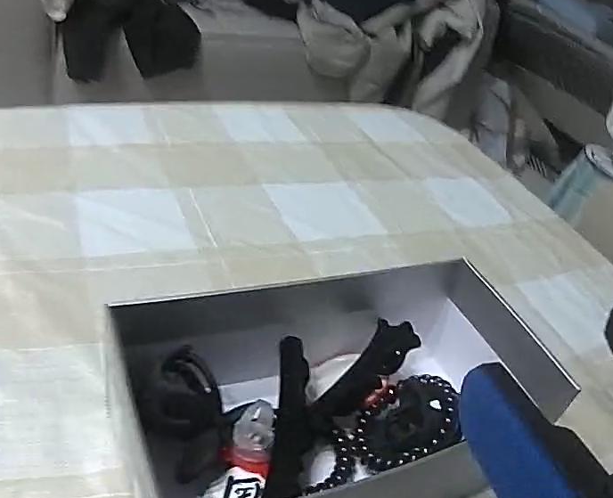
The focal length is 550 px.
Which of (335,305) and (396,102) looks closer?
(335,305)

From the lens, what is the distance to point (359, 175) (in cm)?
47.8

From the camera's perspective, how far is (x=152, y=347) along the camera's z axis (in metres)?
0.22

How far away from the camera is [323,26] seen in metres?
1.18

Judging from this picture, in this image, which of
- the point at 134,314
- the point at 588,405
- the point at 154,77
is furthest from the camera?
the point at 154,77

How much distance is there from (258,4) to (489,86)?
2.603ft

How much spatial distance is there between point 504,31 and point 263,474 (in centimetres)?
217.3

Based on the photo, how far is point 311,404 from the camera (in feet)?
0.79

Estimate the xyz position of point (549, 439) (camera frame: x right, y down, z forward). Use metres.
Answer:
(0.043, 0.033, 0.085)

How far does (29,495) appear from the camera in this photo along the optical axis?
0.19 meters

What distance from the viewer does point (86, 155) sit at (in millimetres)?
409

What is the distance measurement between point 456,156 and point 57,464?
19.31 inches

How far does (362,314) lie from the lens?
27.0 centimetres

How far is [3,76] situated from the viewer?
0.92m

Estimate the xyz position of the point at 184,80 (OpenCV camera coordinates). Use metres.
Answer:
(-0.249, -0.351, 1.086)

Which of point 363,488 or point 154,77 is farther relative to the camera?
point 154,77

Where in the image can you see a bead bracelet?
[391, 430]

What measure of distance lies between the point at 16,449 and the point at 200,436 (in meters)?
0.08
